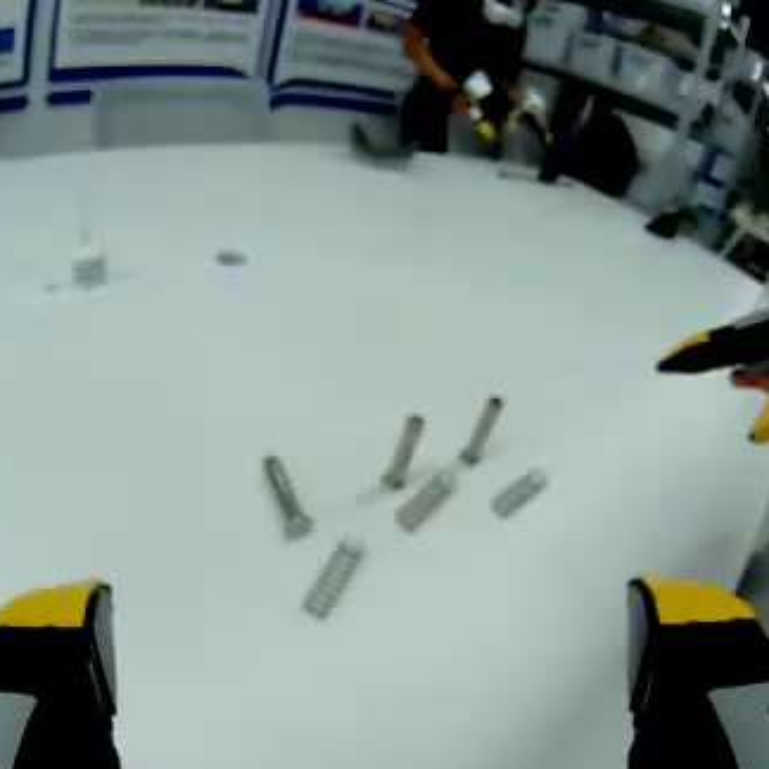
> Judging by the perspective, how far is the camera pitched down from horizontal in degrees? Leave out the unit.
36
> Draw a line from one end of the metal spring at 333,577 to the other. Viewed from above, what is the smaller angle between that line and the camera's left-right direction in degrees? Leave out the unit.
67
